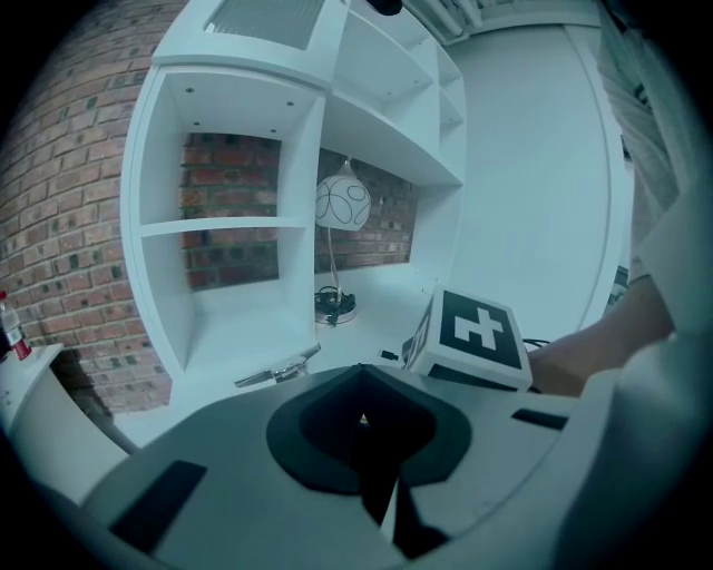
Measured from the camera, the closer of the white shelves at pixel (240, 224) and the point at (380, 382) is the point at (380, 382).
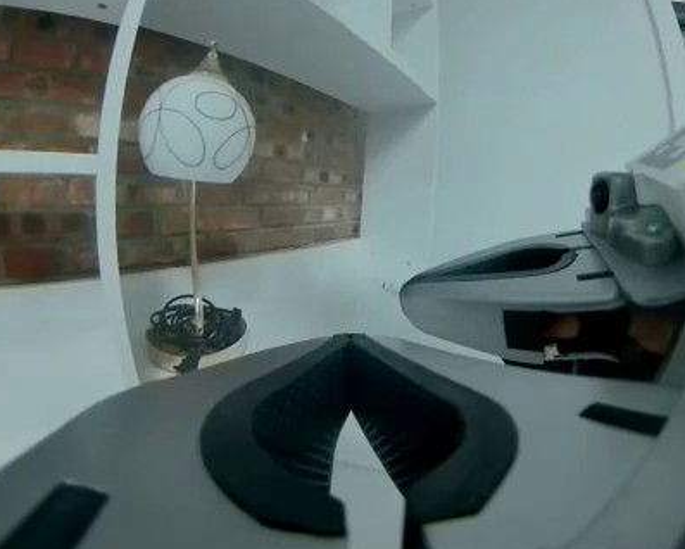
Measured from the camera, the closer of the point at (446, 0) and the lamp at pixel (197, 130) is the lamp at pixel (197, 130).
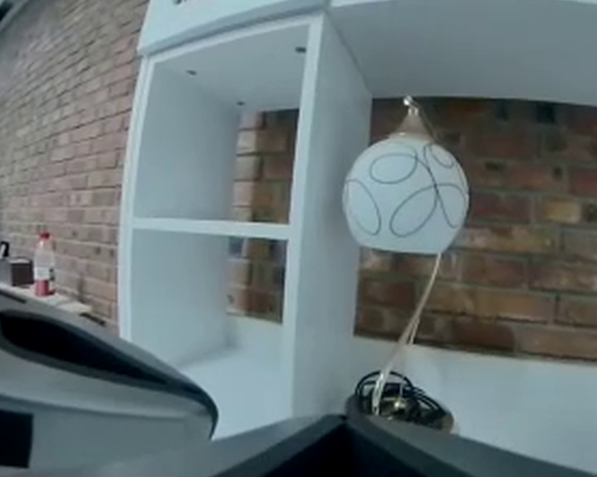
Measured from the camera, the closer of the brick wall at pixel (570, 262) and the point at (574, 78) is the point at (574, 78).
